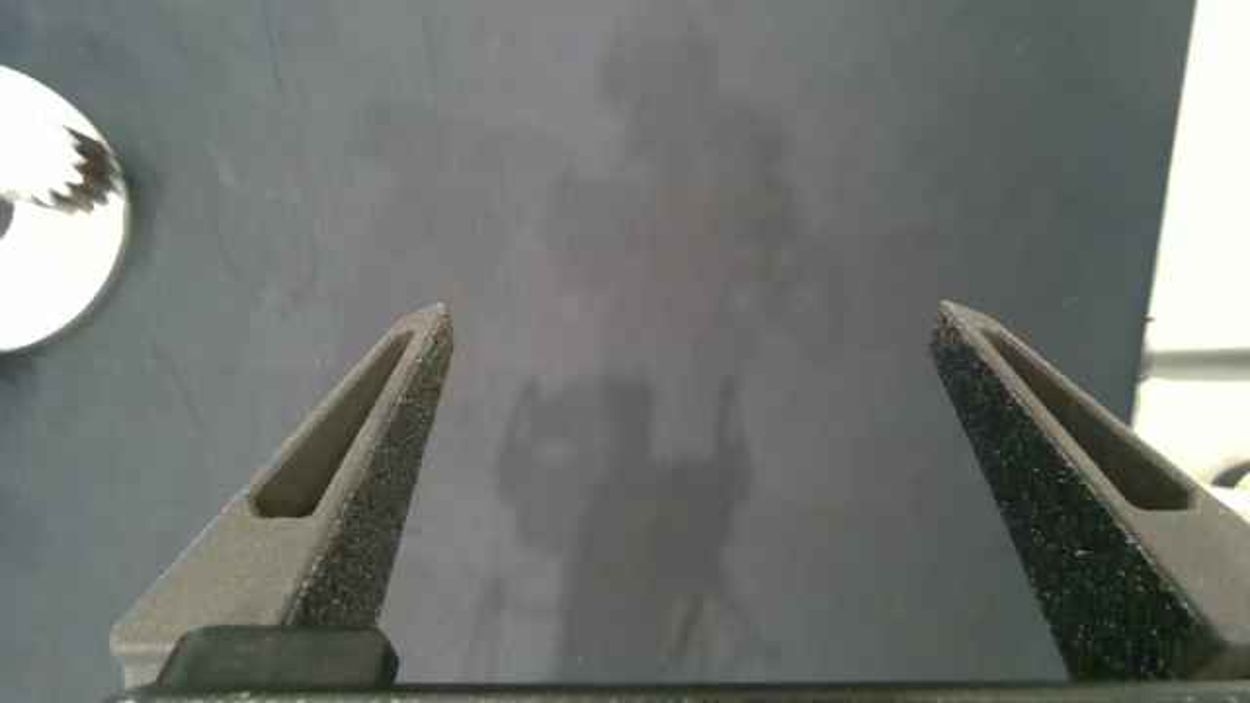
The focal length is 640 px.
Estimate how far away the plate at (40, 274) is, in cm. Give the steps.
Actual span ≈ 11.5 cm
Opposite edges: (65, 100), (65, 329)
Span in pixels = 329 − 100 = 229 px
Distance = focal length × actual span / span in pixels = 640 × 11.5 / 229 = 32.1 cm
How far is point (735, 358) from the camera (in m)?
0.341
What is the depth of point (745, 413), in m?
0.341
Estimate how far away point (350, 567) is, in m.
0.080
